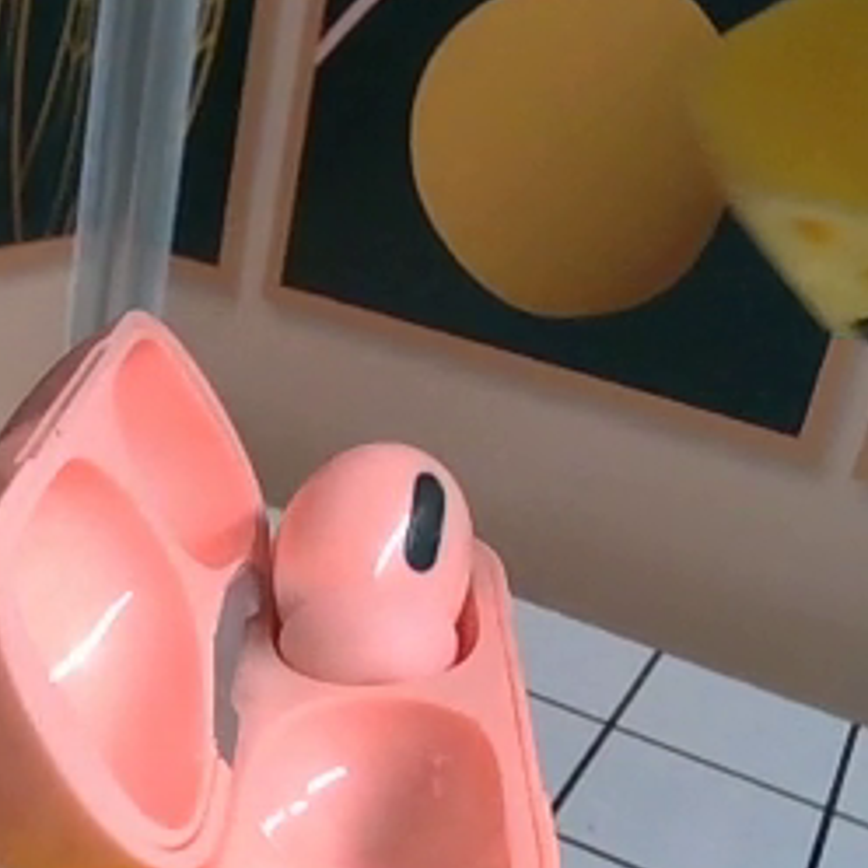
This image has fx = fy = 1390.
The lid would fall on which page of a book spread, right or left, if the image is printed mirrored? Right
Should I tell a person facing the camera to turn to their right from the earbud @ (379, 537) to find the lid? Yes
